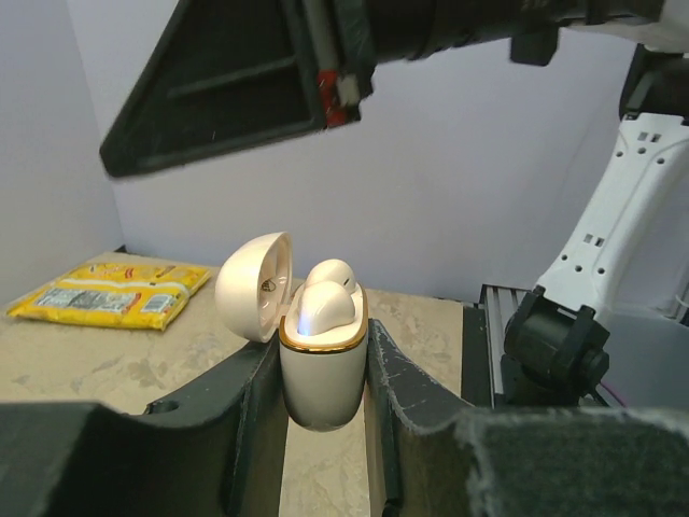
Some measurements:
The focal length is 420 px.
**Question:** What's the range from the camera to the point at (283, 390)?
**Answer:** 10.8 centimeters

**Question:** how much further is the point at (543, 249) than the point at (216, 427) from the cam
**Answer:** 61.4 centimeters

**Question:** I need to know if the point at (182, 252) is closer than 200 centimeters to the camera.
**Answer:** yep

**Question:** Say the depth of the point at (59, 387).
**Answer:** 49.6 centimeters

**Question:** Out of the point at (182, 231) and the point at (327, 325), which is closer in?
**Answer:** the point at (327, 325)

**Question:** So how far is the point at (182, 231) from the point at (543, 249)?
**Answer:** 66.7 centimeters

